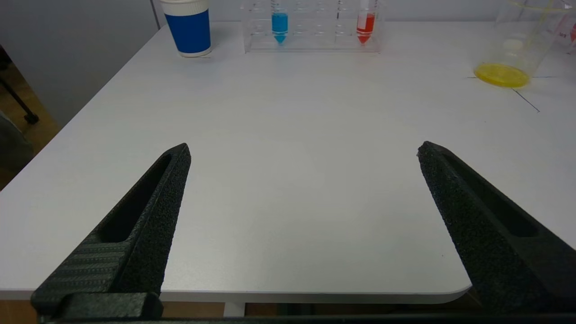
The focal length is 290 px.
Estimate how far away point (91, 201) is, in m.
0.27
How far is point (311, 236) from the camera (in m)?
0.24
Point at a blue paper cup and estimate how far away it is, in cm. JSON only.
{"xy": [189, 45], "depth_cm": 49.9}
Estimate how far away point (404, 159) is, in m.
0.31
